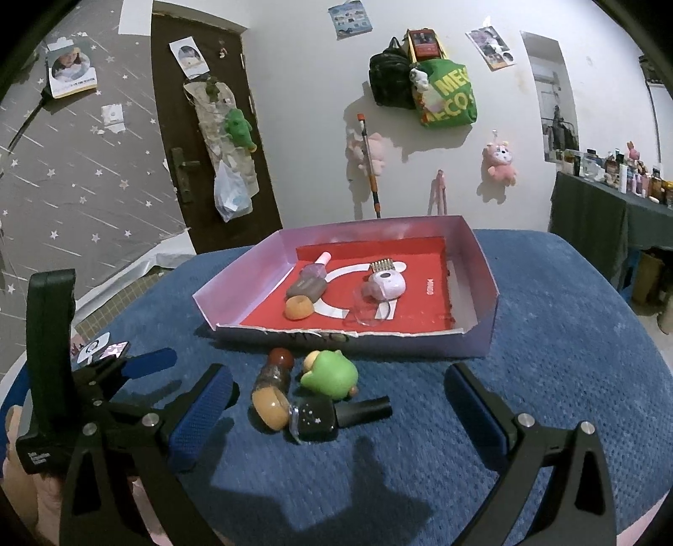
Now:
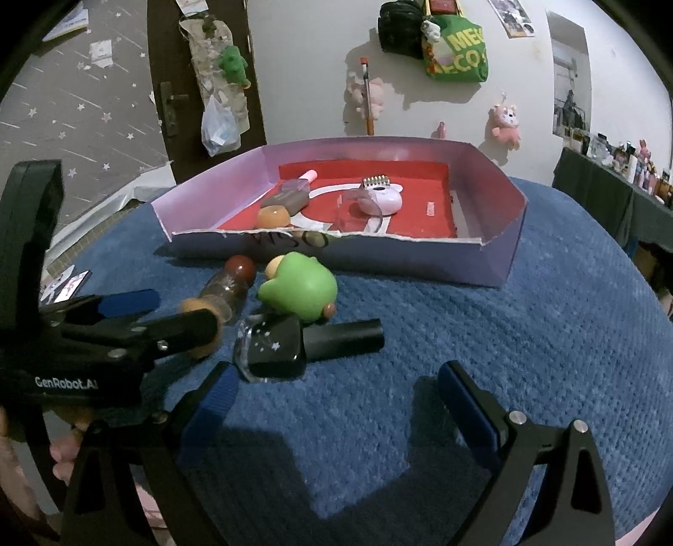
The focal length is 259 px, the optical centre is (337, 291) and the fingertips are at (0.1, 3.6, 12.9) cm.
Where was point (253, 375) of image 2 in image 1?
[302, 440]
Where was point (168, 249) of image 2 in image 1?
[207, 331]
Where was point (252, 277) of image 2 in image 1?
[291, 364]
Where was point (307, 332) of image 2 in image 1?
[338, 409]
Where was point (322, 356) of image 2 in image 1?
[349, 423]
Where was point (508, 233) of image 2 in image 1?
[485, 320]
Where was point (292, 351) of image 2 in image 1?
[330, 423]
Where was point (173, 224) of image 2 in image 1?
[213, 313]
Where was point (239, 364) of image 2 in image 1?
[292, 433]
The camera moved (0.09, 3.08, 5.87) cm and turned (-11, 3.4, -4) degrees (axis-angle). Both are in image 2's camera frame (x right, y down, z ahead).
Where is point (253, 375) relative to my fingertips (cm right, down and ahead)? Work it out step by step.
In image 1: (302, 440)
Lens distortion: large, but it mostly cancels out here
Without the rotation = (302, 440) rotated by (11, -3.4, 4) degrees = (282, 378)
Parallax in x = 282 - 253 = 29 px
Pixels from centre = 282 - 337 = -55 px
Depth = (focal length * move right - pixels from centre * move ahead) / parallax = (259 * 0.09 - (-55) * 5.87) / 29 = (23.31 - (-322.85)) / 29 = 346.16 / 29 = 11.9 cm
Right of the camera: about -4.2 cm
Down from the camera: about 4.2 cm
From the fingertips = (right, down, depth) - fingertips = (-4.2, 4.2, 11.9) - (0.1, 3.6, 12.9) = (-4.3, 0.6, -1.0) cm
Between the fingers? maybe
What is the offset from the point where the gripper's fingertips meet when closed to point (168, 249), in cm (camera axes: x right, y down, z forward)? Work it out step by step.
In image 1: (207, 331)
Lens distortion: too large to triangulate
Depth by eye: about 26.6 cm
Right of the camera: about -20.8 cm
Down from the camera: about -5.3 cm
From the fingertips = (right, down, depth) - fingertips = (-20.8, -5.3, 26.6) - (0.1, 3.6, 12.9) = (-20.9, -8.9, 13.7) cm
Between the fingers? no
